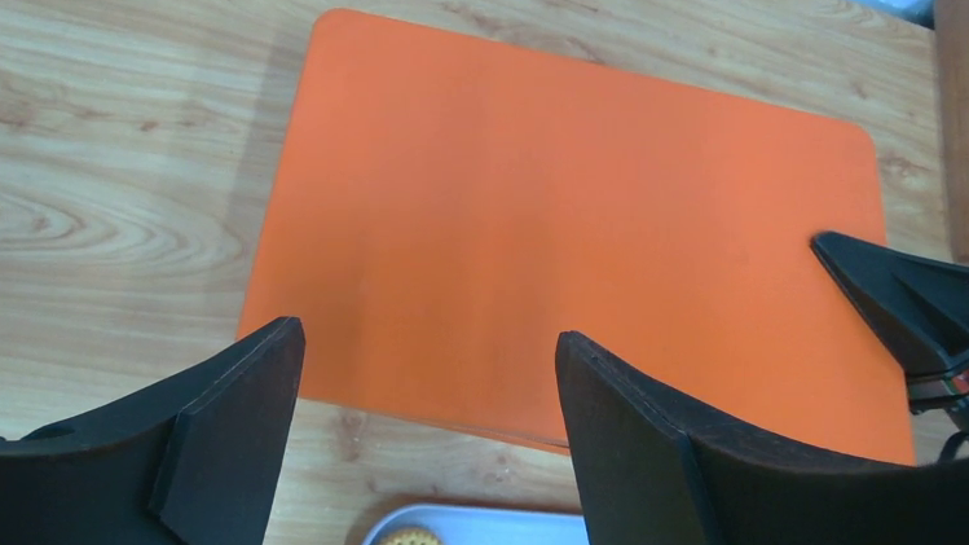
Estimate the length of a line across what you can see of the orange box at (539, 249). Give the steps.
True span ≈ 29.5 cm
Edges: (274, 192), (859, 318)
Apparent span = √((859 - 274)² + (318 - 192)²) = 598 px
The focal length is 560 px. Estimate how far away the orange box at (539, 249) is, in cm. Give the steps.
Distance = focal length × true span / apparent span = 560 × 29.5 / 598 = 27.6 cm
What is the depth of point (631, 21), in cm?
42.3
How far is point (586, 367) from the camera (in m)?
0.121
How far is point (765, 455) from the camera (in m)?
0.069
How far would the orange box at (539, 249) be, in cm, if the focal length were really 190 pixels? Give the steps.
Distance = focal length × true span / apparent span = 190 × 29.5 / 598 = 9.4 cm
